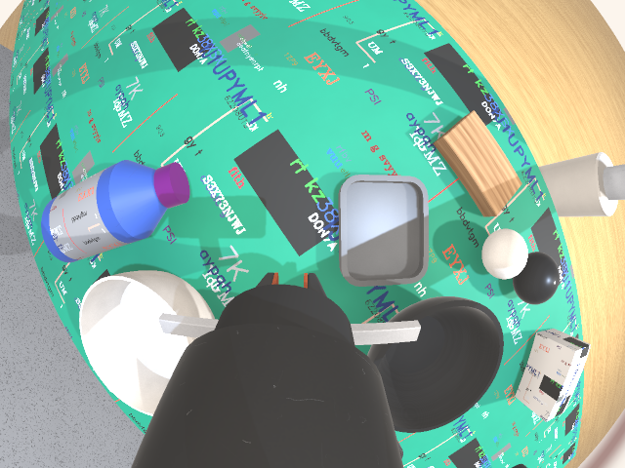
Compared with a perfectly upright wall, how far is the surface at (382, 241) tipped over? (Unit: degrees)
90°
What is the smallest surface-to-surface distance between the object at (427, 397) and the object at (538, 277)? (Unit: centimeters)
5 centimeters
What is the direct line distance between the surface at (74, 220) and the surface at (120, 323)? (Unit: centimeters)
11 centimeters
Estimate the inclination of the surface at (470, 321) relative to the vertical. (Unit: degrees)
25°
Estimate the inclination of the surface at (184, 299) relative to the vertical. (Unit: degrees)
3°
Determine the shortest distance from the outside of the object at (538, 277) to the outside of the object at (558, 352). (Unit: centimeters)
6 centimeters
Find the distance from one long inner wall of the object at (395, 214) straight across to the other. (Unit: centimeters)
6 centimeters
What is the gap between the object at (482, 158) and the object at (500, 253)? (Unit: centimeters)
1 centimeter
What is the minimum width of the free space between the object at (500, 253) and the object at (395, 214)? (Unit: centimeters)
5 centimeters
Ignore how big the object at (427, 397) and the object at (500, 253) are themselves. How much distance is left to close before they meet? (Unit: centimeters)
4 centimeters
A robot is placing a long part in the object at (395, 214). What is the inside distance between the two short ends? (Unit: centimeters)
7 centimeters
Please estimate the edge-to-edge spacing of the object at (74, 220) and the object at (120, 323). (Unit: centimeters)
2 centimeters
